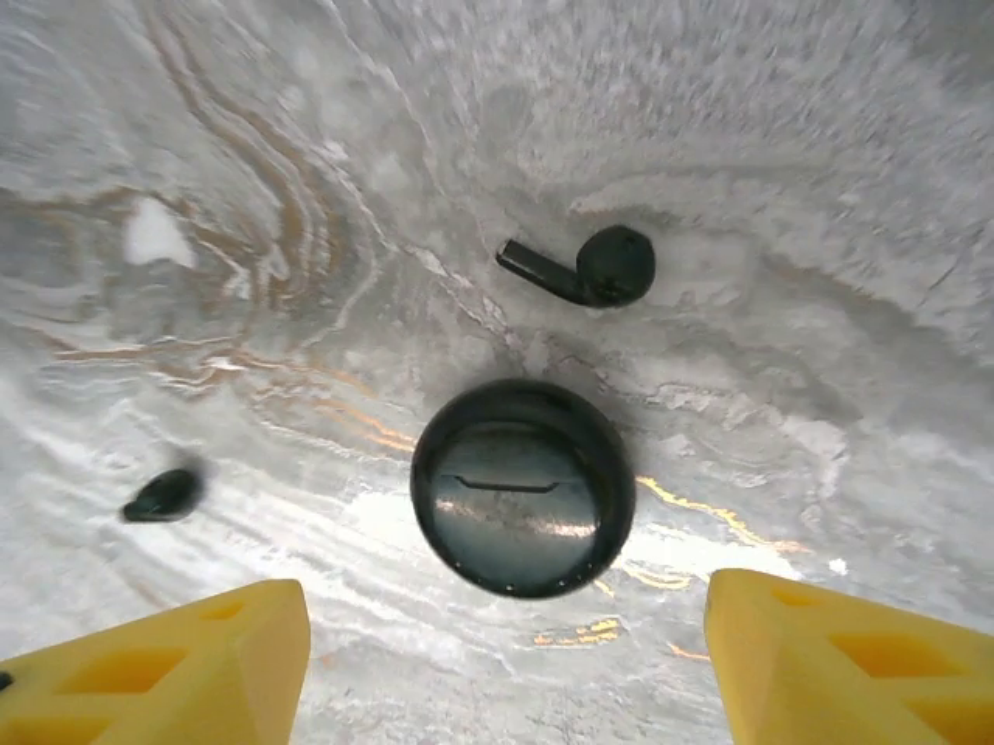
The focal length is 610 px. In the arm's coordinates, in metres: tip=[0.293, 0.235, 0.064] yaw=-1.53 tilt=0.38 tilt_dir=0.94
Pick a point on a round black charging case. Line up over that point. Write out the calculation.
Round black charging case: pixel (525, 485)
Spot straight below the gripper: (551, 515)
Gap right in the picture: about -0.006 m
Gap up in the picture: about 0.006 m
Picture right, in the arm's axes = (cos(yaw), sin(yaw)) = (cos(-1.53), sin(-1.53)) = (0.041, -0.999)
Picture up, in the arm's axes = (-sin(yaw), cos(yaw)) = (0.999, 0.041)
Move = gap right * picture right + gap up * picture up = -0.006 * (0.041, -0.999) + 0.006 * (0.999, 0.041) = (0.006, 0.006) m
New position = tip + move = (0.293, 0.235) + (0.006, 0.006) = (0.299, 0.241) m
Length of the move = sqrt(0.006^2 + 0.006^2) = 0.008 m
Lined up before moving (within 0.02 m)? 0.008 < 0.02, so yes
